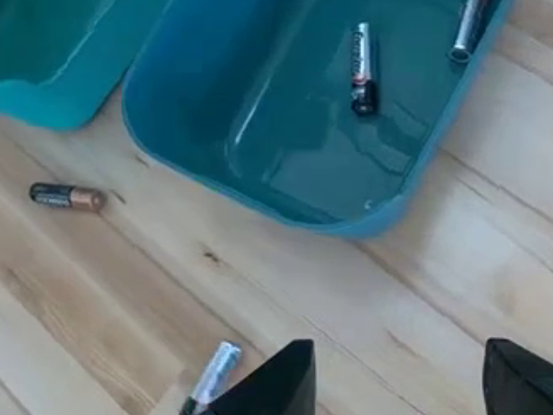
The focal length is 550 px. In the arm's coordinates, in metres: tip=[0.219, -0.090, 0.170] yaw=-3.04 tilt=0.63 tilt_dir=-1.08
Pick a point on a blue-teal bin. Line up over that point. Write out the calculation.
Blue-teal bin: pixel (238, 91)
Going straight down, the gripper lands at: (458, 386)
Offset right in the image ≈ -0.120 m
Offset up in the image ≈ 0.171 m
Image right, in the arm's axes = (cos(yaw), sin(yaw)) = (cos(-3.04), sin(-3.04)) = (-0.995, -0.101)
Image up, in the arm's axes = (-sin(yaw), cos(yaw)) = (0.101, -0.995)
Move = offset right × image right + offset up × image up = -0.120 × (-0.995, -0.101) + 0.171 × (0.101, -0.995) = (0.137, -0.158) m
New position = tip + move = (0.219, -0.090) + (0.137, -0.158) = (0.356, -0.248) m
Length of the move = √(0.137² + (-0.158)²) = 0.209 m
Lined up to begin with (within 0.02 m)? 0.209 ≥ 0.02, so no
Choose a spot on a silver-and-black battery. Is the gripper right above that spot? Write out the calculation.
Silver-and-black battery: pixel (365, 88)
Going straight down, the gripper lands at: (458, 386)
Offset right in the image ≈ -0.042 m
Offset up in the image ≈ 0.160 m
Image right, in the arm's axes = (cos(yaw), sin(yaw)) = (cos(-3.04), sin(-3.04)) = (-0.995, -0.101)
Image up, in the arm's axes = (-sin(yaw), cos(yaw)) = (0.101, -0.995)
Move = offset right × image right + offset up × image up = -0.042 × (-0.995, -0.101) + 0.160 × (0.101, -0.995) = (0.058, -0.155) m
New position = tip + move = (0.219, -0.090) + (0.058, -0.155) = (0.277, -0.245) m
Length of the move = √(0.058² + (-0.155)²) = 0.165 m
Lined up (within 0.02 m)? 0.165 ≥ 0.02, so no
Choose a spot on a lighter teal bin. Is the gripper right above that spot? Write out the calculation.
Lighter teal bin: pixel (17, 39)
Going straight down, the gripper lands at: (458, 386)
Offset right in the image ≈ -0.299 m
Offset up in the image ≈ 0.244 m
Image right, in the arm's axes = (cos(yaw), sin(yaw)) = (cos(-3.04), sin(-3.04)) = (-0.995, -0.101)
Image up, in the arm's axes = (-sin(yaw), cos(yaw)) = (0.101, -0.995)
Move = offset right × image right + offset up × image up = -0.299 × (-0.995, -0.101) + 0.244 × (0.101, -0.995) = (0.322, -0.213) m
New position = tip + move = (0.219, -0.090) + (0.322, -0.213) = (0.541, -0.303) m
Length of the move = √(0.322² + (-0.213)²) = 0.386 m
Lined up (within 0.02 m)? 0.386 ≥ 0.02, so no
